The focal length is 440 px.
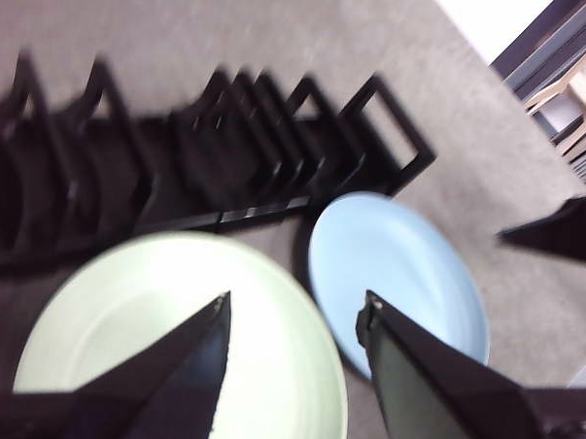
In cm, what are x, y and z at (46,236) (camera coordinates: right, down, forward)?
(-14.9, 1.0, 26.9)

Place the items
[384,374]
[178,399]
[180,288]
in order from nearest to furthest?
[178,399]
[384,374]
[180,288]

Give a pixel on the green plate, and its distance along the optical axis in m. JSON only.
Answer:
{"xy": [165, 305], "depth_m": 0.314}

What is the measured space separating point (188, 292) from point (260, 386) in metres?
0.085

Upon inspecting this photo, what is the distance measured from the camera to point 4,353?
254 mm

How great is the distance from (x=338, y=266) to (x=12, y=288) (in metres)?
0.255

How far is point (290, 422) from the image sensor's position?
0.306m

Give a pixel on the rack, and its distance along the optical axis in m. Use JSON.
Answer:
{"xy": [194, 158], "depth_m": 0.373}

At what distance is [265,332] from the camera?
33.7 cm

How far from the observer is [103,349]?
0.914 ft

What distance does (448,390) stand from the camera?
0.078 m

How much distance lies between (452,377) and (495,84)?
0.967 metres

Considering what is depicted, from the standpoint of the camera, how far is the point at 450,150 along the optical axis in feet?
2.145

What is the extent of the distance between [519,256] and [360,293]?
0.296 metres

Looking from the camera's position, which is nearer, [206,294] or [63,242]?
[63,242]

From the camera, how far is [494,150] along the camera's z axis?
0.732m

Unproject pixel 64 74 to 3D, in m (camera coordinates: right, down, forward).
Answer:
(-0.194, -0.124, 0.378)

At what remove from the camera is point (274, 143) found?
14.04 inches

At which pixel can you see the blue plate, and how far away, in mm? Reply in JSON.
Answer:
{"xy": [407, 265], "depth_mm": 456}

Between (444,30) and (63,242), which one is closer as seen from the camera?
(63,242)
